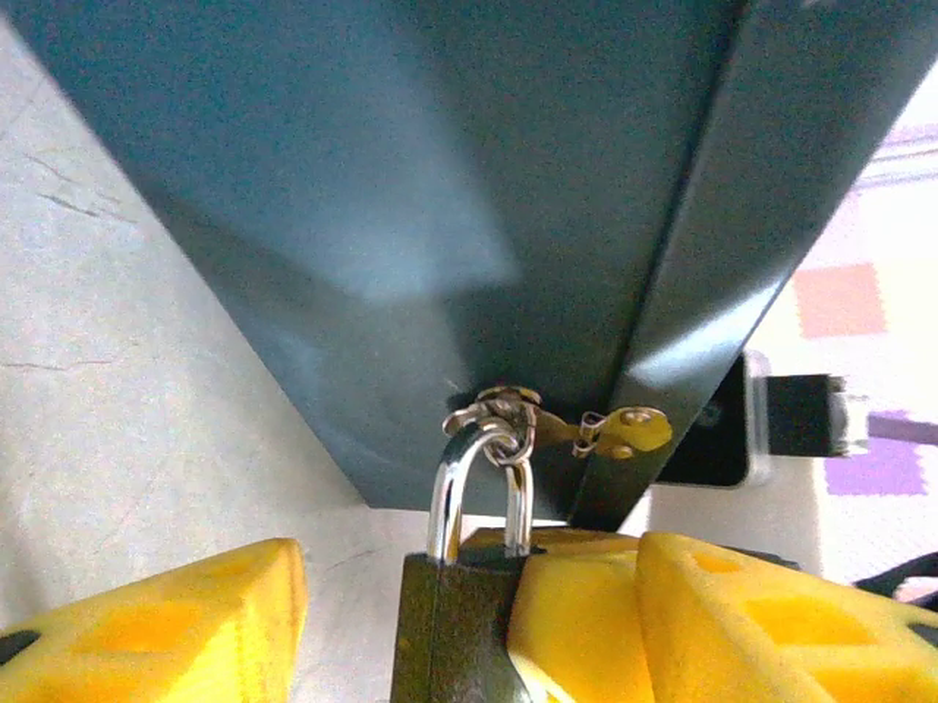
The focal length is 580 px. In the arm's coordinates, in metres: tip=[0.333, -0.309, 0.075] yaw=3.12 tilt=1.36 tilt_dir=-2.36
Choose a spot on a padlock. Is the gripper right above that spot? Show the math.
Padlock: pixel (458, 592)
Where the gripper would land: (464, 570)
Gap right in the picture ≈ -0.001 m
Gap up in the picture ≈ -0.003 m
Picture right, in the arm's axes = (cos(yaw), sin(yaw)) = (cos(3.12), sin(3.12)) = (-1.000, 0.022)
Picture up, in the arm's axes = (-sin(yaw), cos(yaw)) = (-0.022, -1.000)
Move = gap right × picture right + gap up × picture up = -0.001 × (-1.000, 0.022) + (-0.003) × (-0.022, -1.000) = (0.001, 0.003) m
New position = tip + move = (0.333, -0.309) + (0.001, 0.003) = (0.334, -0.306) m
Distance to move = √(0.001² + 0.003²) = 0.003 m
Lined up (within 0.02 m)? 0.003 < 0.02, so yes
